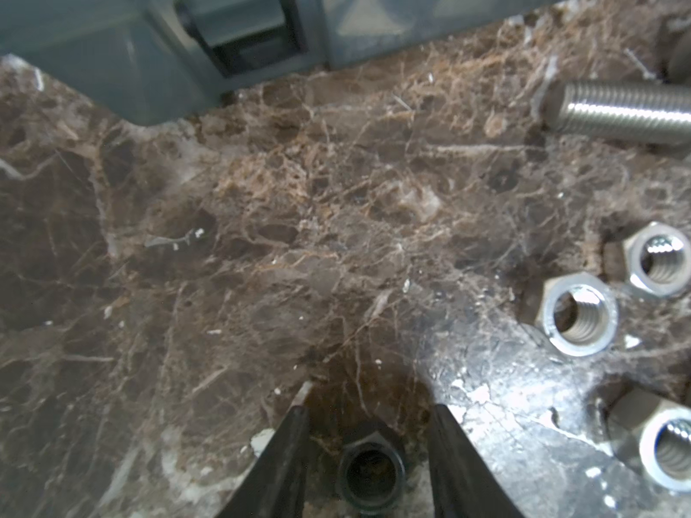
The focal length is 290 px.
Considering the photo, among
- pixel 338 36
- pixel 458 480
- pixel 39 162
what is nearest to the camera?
pixel 458 480

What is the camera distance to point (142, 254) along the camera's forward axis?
107mm

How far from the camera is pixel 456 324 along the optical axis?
0.098m

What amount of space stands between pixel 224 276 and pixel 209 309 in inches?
0.46

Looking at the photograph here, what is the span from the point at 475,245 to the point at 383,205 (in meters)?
0.035

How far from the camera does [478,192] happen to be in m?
0.099

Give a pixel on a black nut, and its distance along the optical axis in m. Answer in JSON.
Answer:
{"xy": [371, 466], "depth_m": 0.097}

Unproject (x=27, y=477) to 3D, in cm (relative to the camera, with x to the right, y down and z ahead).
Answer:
(-10.6, 6.9, 10.6)

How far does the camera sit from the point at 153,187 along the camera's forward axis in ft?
0.352

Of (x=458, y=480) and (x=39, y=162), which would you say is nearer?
(x=458, y=480)

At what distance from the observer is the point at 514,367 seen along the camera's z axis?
3.77 inches

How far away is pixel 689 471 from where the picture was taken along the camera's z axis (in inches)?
3.15

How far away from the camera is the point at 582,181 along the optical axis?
0.097m

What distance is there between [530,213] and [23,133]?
0.592ft

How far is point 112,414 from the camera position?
10.5 centimetres

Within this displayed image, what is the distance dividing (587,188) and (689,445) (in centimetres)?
8.2

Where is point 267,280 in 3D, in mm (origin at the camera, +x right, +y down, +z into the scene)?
(-26, 7, 103)

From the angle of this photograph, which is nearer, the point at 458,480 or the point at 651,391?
the point at 458,480
